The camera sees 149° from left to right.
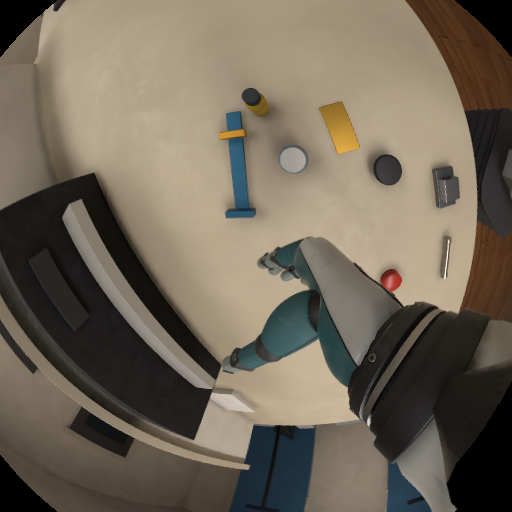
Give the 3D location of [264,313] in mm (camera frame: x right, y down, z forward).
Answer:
(25, 167, 549)

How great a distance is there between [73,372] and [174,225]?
0.689 meters

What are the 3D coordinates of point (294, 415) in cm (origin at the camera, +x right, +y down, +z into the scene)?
(27.2, 112.5, 103.6)

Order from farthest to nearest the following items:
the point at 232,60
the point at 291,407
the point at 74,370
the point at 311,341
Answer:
the point at 291,407
the point at 74,370
the point at 232,60
the point at 311,341

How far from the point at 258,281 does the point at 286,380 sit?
568 millimetres

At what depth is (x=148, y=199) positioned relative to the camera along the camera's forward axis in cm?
43.9

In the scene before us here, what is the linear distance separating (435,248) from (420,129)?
290 mm

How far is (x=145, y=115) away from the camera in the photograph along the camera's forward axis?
12.95 inches

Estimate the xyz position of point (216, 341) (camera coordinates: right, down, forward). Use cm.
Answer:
(-14.8, 32.1, 67.5)

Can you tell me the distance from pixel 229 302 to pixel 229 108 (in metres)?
0.494

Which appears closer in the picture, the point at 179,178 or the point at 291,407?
the point at 179,178

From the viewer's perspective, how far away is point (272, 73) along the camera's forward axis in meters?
0.256

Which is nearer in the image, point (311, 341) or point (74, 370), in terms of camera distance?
point (311, 341)

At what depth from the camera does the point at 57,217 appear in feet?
1.000

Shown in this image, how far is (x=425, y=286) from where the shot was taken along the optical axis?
402 mm

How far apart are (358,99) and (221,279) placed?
0.532 metres

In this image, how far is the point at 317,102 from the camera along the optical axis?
0.272 m

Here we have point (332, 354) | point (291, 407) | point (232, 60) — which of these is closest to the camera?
point (332, 354)

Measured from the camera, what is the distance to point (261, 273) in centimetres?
48.2

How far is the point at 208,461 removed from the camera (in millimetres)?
671

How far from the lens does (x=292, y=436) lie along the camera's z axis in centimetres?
223.1

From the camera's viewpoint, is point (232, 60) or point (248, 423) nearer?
point (232, 60)

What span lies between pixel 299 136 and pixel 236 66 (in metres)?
0.202
